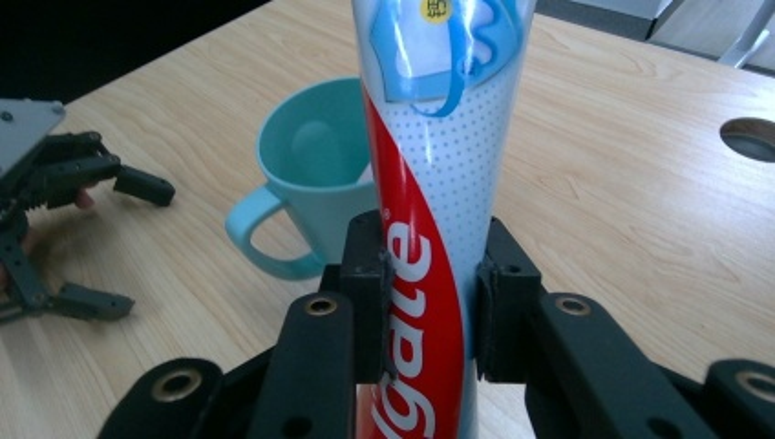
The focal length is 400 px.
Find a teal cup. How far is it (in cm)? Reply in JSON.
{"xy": [313, 138], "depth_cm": 24.0}
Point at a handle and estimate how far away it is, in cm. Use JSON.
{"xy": [260, 205], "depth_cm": 18.5}
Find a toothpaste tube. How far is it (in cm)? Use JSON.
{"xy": [439, 48], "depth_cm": 6.5}
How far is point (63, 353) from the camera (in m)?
0.250
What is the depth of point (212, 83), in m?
0.427
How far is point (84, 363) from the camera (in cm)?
24.5
